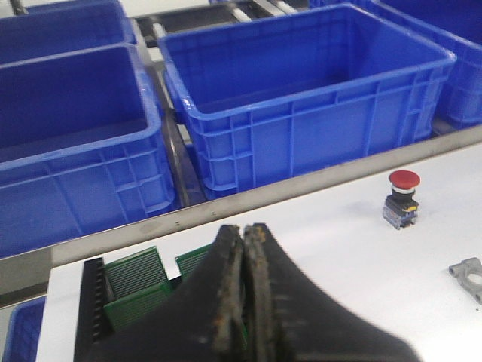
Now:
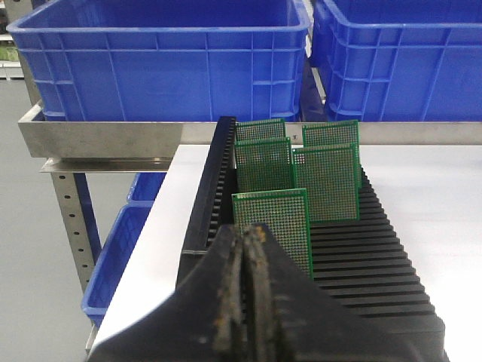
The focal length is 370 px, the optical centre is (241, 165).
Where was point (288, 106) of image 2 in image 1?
[163, 197]
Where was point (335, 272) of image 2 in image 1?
out of view
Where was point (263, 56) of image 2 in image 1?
[120, 164]
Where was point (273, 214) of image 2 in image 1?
out of view
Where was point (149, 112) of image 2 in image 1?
[4, 246]
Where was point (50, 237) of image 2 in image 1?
out of view
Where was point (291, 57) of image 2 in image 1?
[151, 157]
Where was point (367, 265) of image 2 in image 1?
out of view
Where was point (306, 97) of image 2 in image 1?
[180, 171]
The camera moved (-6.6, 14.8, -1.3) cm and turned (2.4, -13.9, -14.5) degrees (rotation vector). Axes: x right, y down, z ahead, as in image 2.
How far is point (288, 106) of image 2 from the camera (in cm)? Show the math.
In image 1: (163, 197)
Lens distortion: small
Without the rotation = (163, 197) rotated by (-2.4, 13.9, 14.5) degrees = (246, 203)
Parallax in y = 203 - 106 = 97 px
Pixels from centre = 203 - 165 = 38 px
Depth = (focal length * move down - pixels from centre * move ahead) / parallax = (370 * 14.8 - 38 * (-1.3)) / 97 = (5476 - (-49.4)) / 97 = 5525.4 / 97 = 57.0 cm
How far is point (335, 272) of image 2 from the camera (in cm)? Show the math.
In image 1: out of view, so can't triangulate
Depth by eye ≈ 29.9 cm
